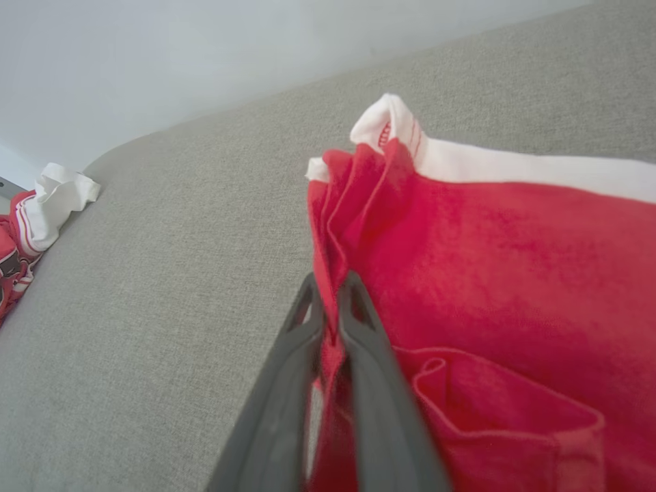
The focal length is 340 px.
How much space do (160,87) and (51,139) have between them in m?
0.400

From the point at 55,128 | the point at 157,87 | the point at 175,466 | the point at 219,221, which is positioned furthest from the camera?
the point at 55,128

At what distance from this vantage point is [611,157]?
0.453 ft

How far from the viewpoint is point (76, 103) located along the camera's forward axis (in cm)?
63.0

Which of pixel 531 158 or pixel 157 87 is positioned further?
pixel 157 87

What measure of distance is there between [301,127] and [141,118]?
0.472 m

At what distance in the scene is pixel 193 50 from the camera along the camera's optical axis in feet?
1.561

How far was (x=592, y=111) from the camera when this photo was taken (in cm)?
15.5

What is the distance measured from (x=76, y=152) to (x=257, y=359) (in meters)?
0.830

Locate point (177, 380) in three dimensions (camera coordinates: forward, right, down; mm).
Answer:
(214, -98, 88)

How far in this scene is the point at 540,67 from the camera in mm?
191

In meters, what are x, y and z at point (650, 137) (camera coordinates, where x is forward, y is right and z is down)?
(0.134, 0.138, -0.047)

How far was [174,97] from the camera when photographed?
1.828 feet

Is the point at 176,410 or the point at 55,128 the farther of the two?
the point at 55,128

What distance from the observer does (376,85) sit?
0.271 metres

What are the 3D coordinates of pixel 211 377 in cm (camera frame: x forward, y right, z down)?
(20.0, -7.1, 8.0)

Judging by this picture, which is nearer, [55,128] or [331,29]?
[331,29]

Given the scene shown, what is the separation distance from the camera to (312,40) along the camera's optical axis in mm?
419

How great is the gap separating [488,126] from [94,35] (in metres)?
0.573

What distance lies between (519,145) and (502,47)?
0.100m

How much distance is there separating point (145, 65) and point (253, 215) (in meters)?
0.416

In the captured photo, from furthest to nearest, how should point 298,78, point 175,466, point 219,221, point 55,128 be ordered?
point 55,128 > point 298,78 > point 219,221 > point 175,466

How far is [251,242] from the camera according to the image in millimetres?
244
